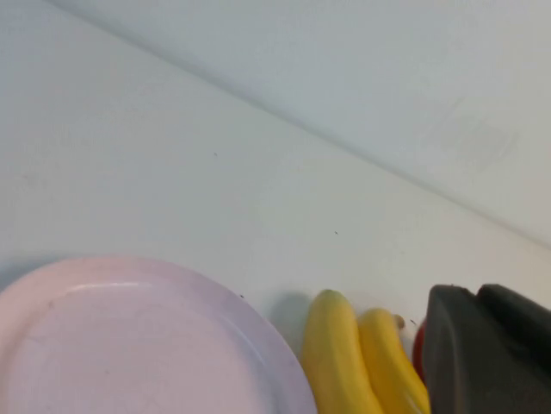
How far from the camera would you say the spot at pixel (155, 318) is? About 13.1 inches.
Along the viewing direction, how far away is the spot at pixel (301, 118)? It's about 30.5 inches away.
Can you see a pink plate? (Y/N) Y
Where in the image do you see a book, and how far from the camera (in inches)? I can't find the book in this picture.
